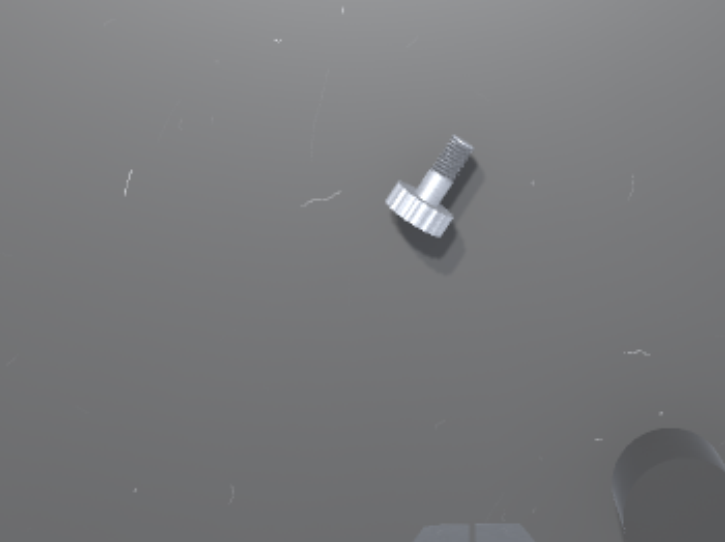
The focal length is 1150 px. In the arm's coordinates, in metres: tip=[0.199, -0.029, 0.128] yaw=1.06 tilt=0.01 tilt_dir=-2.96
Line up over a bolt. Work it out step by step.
Bolt: at (431, 191)
Going straight down, the gripper lands at: (467, 228)
Gap right in the picture ≈ -0.010 m
Gap up in the picture ≈ 0.014 m
Picture right, in the arm's axes = (cos(yaw), sin(yaw)) = (cos(1.06), sin(1.06)) = (0.489, 0.872)
Picture up, in the arm's axes = (-sin(yaw), cos(yaw)) = (-0.872, 0.489)
Move = gap right · picture right + gap up · picture up = -0.010 · (0.489, 0.872) + 0.014 · (-0.872, 0.489) = (-0.017, -0.002) m
Goal = tip + move = (0.199, -0.029) + (-0.017, -0.002) = (0.182, -0.031) m
Length of the move = √((-0.017)² + (-0.002)²) = 0.017 m
Lined up already (within 0.02 m)? 0.017 < 0.02, so yes
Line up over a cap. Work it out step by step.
Cap: at (678, 501)
Going straight down, the gripper lands at: (467, 228)
Gap right in the picture ≈ 0.058 m
Gap up in the picture ≈ -0.077 m
Picture right, in the arm's axes = (cos(yaw), sin(yaw)) = (cos(1.06), sin(1.06)) = (0.489, 0.872)
Picture up, in the arm's axes = (-sin(yaw), cos(yaw)) = (-0.872, 0.489)
Move = gap right · picture right + gap up · picture up = 0.058 · (0.489, 0.872) + (-0.077) · (-0.872, 0.489) = (0.096, 0.013) m
Goal = tip + move = (0.199, -0.029) + (0.096, 0.013) = (0.295, -0.016) m
Length of the move = √(0.096² + 0.013²) = 0.097 m
Lined up already (within 0.02 m)? 0.097 ≥ 0.02, so no
